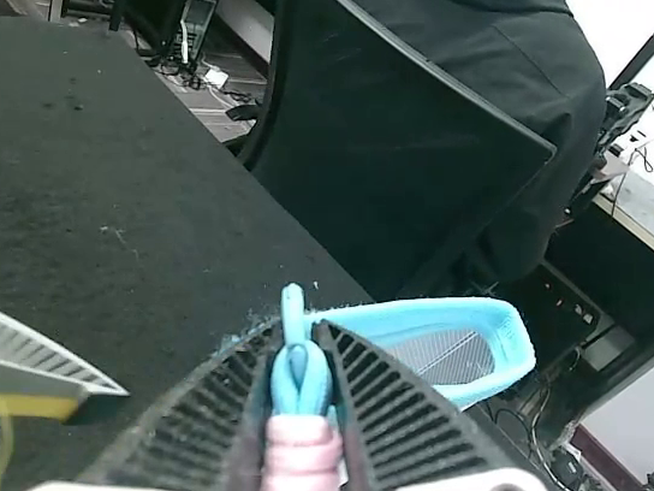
the pouch near 445,345-to-pixel 250,271 depth gap (cm): 25.1
pixel 148,278-to-pixel 161,164 depth gap (cm): 10.7
camera-to-pixel 352,61 distance (cm): 68.2
camera proximity the black chair near 372,158 vs pixel 113,360: pixel 113,360
d(the black chair near 372,158, the pouch near 445,345) (cm): 54.5
dist pixel 113,360 to pixel 311,465 (cm): 27.8
pixel 311,465 distance from lens (cm): 11.0
d(pixel 161,164, pixel 250,271) (cm): 14.4
